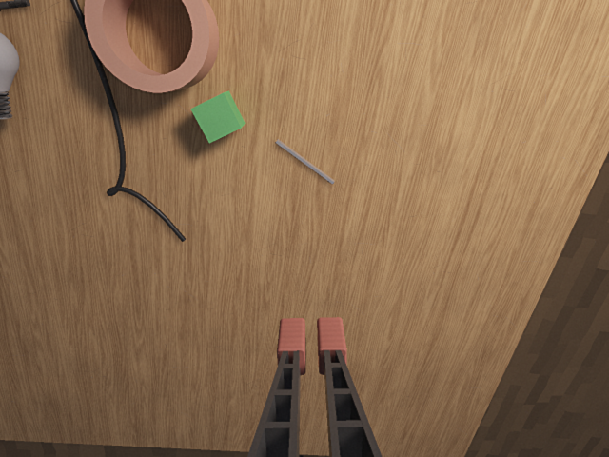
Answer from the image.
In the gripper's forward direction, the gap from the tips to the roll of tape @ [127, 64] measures 240 mm.
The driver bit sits 405 mm from the camera.
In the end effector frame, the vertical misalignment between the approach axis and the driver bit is 7 mm up.
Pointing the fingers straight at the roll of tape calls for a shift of 164 mm left and 106 mm up.
